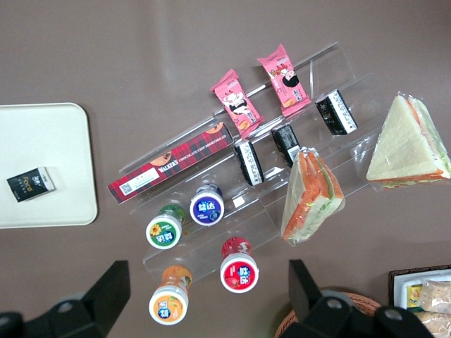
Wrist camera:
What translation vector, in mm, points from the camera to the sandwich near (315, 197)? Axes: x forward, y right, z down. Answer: (355, 113, 37)
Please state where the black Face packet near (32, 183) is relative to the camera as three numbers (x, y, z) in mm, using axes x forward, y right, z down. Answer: (554, -405, 29)
